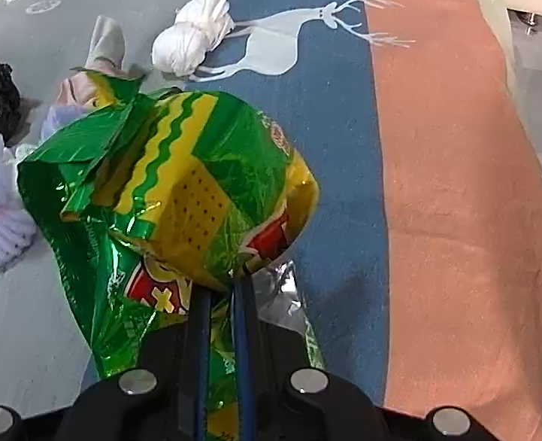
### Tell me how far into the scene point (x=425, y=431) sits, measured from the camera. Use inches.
2.8 inches

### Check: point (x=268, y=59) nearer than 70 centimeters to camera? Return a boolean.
true

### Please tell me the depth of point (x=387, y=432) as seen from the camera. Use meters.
0.070 meters

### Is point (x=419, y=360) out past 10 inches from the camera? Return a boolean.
false

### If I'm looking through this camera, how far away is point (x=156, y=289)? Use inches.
4.5 inches

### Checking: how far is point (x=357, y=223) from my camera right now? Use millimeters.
231 millimeters

